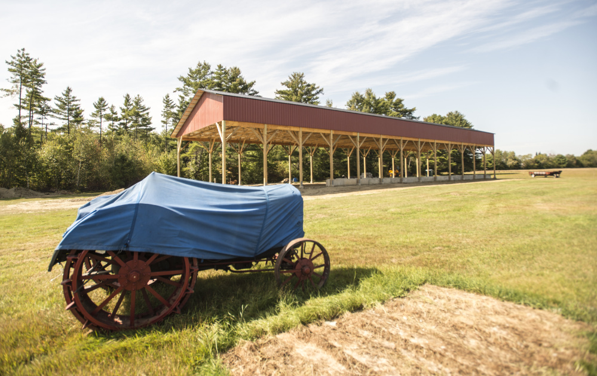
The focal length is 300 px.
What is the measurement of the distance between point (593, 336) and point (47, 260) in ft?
27.4

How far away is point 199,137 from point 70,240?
904 inches

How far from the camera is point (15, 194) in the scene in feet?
76.9

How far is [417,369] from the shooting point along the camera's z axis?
8.05 ft

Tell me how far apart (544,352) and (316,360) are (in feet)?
5.73

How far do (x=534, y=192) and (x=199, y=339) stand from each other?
3.95 meters

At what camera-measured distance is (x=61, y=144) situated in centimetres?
3066

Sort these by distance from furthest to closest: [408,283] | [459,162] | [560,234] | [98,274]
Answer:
1. [459,162]
2. [408,283]
3. [98,274]
4. [560,234]

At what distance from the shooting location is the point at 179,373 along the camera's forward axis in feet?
8.98

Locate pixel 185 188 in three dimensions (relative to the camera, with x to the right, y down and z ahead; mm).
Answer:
(-1544, 8, 4145)

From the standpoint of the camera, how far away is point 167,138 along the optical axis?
48438 mm

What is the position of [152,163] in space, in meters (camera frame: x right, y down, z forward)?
(-16.60, -2.78, 34.38)

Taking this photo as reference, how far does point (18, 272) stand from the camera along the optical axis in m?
5.57

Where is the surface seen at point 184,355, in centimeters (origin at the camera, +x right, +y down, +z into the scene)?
(-113, 166, 300)

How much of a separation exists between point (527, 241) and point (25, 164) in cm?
3627

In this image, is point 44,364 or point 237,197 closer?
point 44,364

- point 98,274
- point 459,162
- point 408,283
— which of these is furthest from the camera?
point 459,162

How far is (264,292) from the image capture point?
450 centimetres

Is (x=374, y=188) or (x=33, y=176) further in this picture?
(x=33, y=176)

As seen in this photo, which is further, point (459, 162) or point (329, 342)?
point (459, 162)

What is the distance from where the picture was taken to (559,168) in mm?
2418

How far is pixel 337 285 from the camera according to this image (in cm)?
454

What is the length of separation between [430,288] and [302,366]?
2.17 metres
